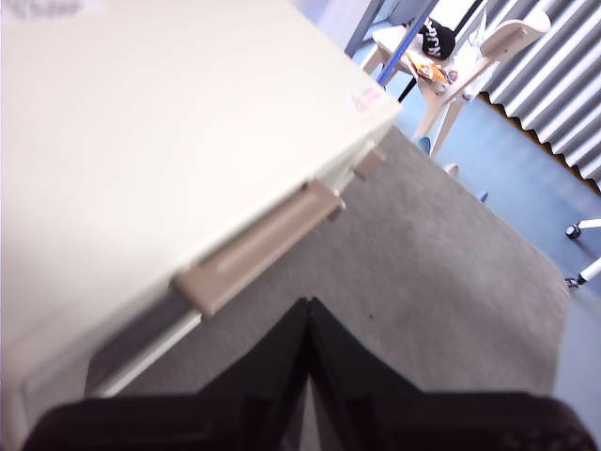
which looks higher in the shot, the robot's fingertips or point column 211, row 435 the robot's fingertips
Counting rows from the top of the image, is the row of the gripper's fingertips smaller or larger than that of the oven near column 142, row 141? larger
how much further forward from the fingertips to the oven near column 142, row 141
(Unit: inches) about 5.4in
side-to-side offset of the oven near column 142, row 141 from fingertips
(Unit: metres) 0.094m left
